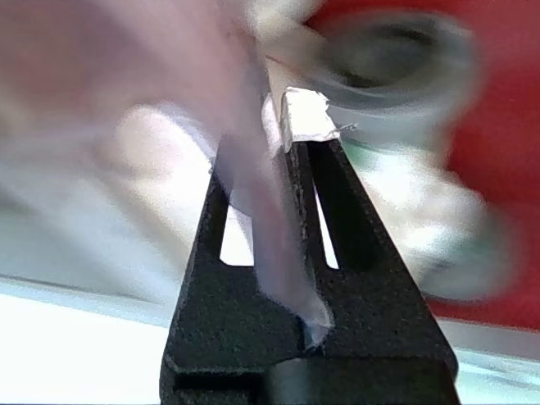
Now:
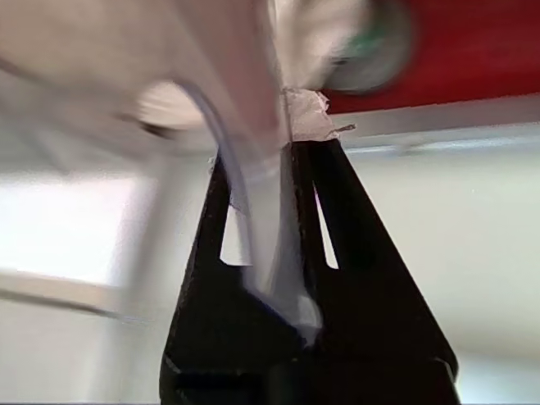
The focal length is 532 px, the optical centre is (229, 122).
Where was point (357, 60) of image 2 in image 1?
[458, 267]
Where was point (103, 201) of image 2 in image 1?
[120, 356]
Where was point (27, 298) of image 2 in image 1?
out of view
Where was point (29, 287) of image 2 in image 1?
out of view
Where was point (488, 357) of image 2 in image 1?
out of view
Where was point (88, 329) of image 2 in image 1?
out of view
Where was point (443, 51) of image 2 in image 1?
out of view
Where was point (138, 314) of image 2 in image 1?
out of view
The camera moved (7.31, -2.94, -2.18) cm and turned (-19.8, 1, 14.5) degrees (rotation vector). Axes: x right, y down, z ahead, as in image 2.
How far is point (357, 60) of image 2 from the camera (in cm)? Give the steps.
Match in image 1: (458, 267)
Lens distortion: small
Without the rotation = (458, 267) rotated by (19.8, -1, -14.5) degrees = (449, 22)
Shift in x = 449 - 357 = 92 px
Pixels from centre = 449 - 229 = 220 px
Depth = (focal length * move right - pixels from centre * move ahead) / shift = (532 * 7.31 - 220 * (-2.18)) / 92 = (3888.92 - (-479.6)) / 92 = 4368.52 / 92 = 47.5 cm
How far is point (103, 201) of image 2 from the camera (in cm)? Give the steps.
Match in image 1: (120, 356)
Lens distortion: small
Without the rotation = (120, 356) rotated by (19.8, -1, -14.5) degrees = (155, 179)
Shift in x = 155 - 103 = 52 px
Pixels from centre = 155 - 229 = -74 px
Depth = (focal length * move right - pixels from centre * move ahead) / shift = (532 * 7.31 - (-74) * (-2.18)) / 52 = (3888.92 - 161.32) / 52 = 3727.6 / 52 = 71.7 cm
